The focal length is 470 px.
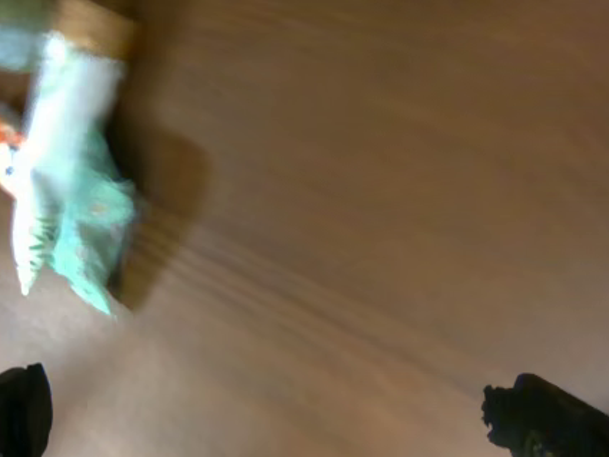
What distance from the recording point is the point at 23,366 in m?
0.40

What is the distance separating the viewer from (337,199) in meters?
0.27

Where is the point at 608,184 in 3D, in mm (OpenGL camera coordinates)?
(132, 20, -214)

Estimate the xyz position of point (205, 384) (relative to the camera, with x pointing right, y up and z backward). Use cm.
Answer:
(-6.9, -10.8, -31.7)

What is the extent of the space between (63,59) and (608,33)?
29.3cm

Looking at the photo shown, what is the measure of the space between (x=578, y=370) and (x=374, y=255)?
10.8cm

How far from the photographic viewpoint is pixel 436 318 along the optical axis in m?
0.25

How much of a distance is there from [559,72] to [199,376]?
0.899 feet

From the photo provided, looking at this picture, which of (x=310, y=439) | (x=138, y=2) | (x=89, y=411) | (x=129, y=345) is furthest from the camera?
(x=89, y=411)

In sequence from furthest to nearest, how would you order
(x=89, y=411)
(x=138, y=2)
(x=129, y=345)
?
1. (x=89, y=411)
2. (x=129, y=345)
3. (x=138, y=2)

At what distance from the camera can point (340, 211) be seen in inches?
10.43

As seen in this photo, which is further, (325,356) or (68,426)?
(68,426)

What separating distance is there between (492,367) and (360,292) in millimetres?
75

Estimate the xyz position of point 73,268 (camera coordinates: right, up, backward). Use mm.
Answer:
(-160, -28, -310)

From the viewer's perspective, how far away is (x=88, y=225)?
0.954 feet

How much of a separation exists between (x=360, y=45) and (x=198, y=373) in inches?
9.23

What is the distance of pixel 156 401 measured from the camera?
1.109 ft

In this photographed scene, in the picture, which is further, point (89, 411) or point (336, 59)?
point (89, 411)

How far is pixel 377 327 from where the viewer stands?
26.3cm

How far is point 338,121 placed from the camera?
10.25 inches

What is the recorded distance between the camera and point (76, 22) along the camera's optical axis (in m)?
0.28

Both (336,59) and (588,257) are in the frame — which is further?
(336,59)

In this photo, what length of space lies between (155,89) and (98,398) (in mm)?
249
